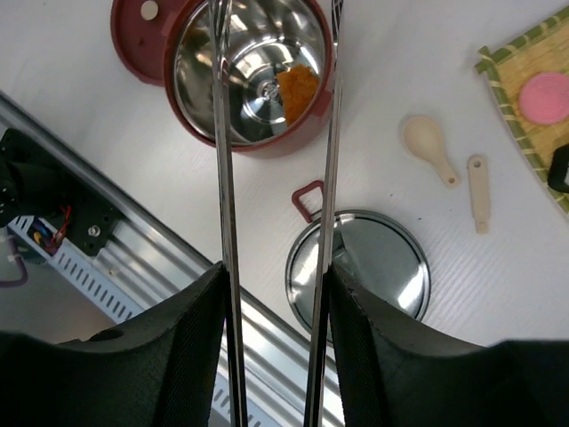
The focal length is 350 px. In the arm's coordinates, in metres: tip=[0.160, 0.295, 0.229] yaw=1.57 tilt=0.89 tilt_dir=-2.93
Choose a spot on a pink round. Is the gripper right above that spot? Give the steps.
Pink round: pixel (544, 97)
Spot straight below the gripper: (329, 234)
Gap right in the picture ≈ 0.185 m
Gap up in the picture ≈ 0.123 m
Picture right, in the arm's axes = (cos(yaw), sin(yaw)) = (cos(1.57), sin(1.57)) = (0.001, 1.000)
Picture up, in the arm's axes = (-sin(yaw), cos(yaw)) = (-1.000, 0.001)
Move = gap right * picture right + gap up * picture up = 0.185 * (0.001, 1.000) + 0.123 * (-1.000, 0.001) = (-0.123, 0.185) m
New position = tip + move = (0.160, 0.295) + (-0.123, 0.185) = (0.037, 0.480) m
Length of the move = sqrt((-0.123)^2 + 0.185^2) = 0.222 m
Lined up (within 0.02 m)? 0.222 >= 0.02, so no
